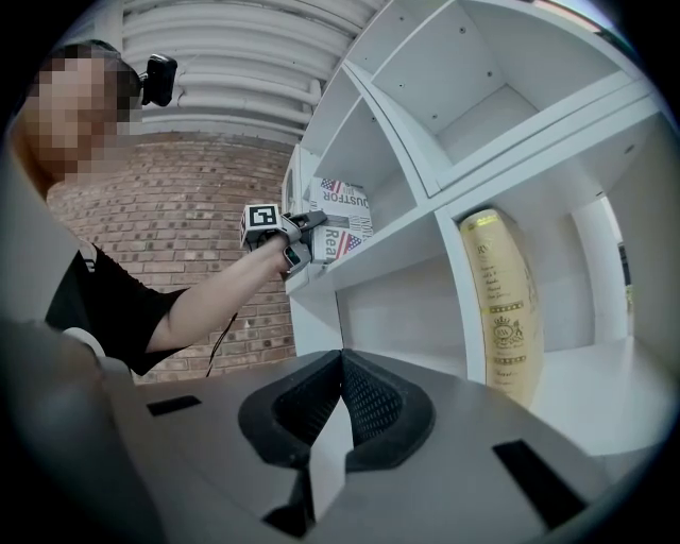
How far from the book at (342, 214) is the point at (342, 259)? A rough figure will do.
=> 16 centimetres
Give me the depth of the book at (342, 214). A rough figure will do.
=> 41 centimetres
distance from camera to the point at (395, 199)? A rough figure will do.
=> 48 centimetres
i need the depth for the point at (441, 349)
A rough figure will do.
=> 41 centimetres
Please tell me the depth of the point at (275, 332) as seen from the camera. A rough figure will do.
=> 76 centimetres
